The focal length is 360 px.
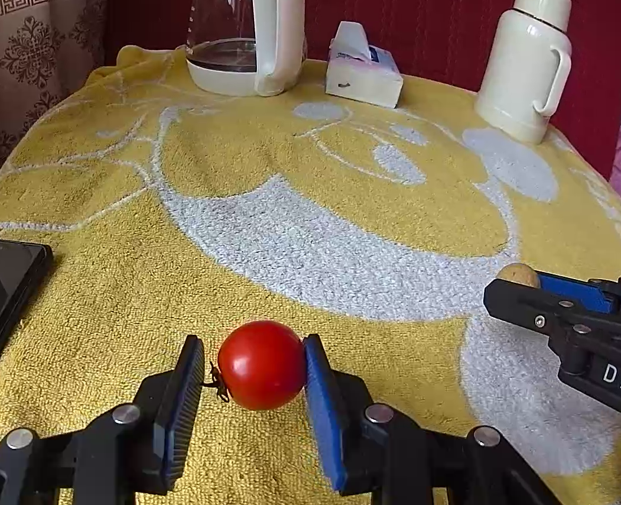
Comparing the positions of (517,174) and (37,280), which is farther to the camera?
(517,174)

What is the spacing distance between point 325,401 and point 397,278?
0.466 ft

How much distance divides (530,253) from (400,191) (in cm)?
12.1

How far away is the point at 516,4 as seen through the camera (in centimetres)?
37.4

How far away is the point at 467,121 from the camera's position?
0.443m

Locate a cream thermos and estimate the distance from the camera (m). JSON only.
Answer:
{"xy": [528, 62], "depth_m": 0.386}

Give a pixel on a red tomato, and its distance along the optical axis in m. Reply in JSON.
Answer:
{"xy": [262, 365], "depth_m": 0.103}

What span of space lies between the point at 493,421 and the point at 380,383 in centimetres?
6.6

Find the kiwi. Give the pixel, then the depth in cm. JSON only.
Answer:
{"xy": [517, 274], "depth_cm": 16.2}

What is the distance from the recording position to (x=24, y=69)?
445 mm

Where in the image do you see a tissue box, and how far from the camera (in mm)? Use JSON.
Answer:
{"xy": [363, 68], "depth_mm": 394}

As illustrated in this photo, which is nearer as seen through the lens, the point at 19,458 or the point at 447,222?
the point at 19,458

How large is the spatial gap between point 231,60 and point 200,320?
319 mm

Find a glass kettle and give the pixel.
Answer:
[247,21]

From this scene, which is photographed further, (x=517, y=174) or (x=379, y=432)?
(x=517, y=174)

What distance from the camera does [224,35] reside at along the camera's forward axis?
35.0 centimetres

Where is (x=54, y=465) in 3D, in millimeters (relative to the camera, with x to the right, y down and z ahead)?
(-54, 48, 55)

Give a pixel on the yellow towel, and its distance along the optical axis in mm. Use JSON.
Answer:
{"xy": [315, 169], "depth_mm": 289}

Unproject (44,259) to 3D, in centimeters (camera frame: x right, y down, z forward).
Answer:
(-15.0, 0.4, 16.6)

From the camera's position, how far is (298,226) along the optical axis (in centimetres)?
23.3

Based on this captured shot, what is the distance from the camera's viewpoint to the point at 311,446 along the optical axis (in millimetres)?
134

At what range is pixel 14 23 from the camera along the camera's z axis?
377mm

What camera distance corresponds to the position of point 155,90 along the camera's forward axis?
0.371 m
